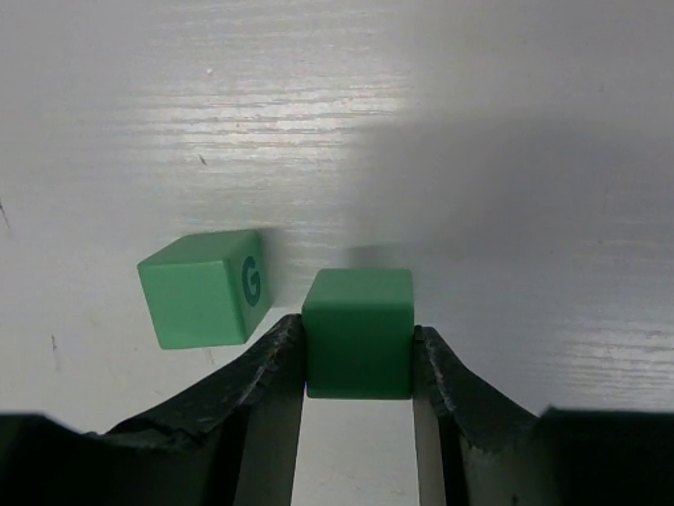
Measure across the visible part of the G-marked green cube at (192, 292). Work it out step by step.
True size ~ 3.9 cm
Edges: (146, 299), (267, 282)
Size in the image = sqrt((267 - 146)**2 + (299 - 282)**2) = 122 px
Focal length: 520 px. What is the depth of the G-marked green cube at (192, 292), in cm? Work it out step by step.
Distance from the camera = focal length * true size / size in the image = 520 * 3.9 / 122 = 16.6 cm
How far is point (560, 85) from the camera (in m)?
0.156
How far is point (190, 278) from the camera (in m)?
0.156
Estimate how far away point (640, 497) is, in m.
0.031
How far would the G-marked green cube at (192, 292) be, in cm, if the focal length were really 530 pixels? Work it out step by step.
Distance from the camera = focal length * true size / size in the image = 530 * 3.9 / 122 = 16.9 cm
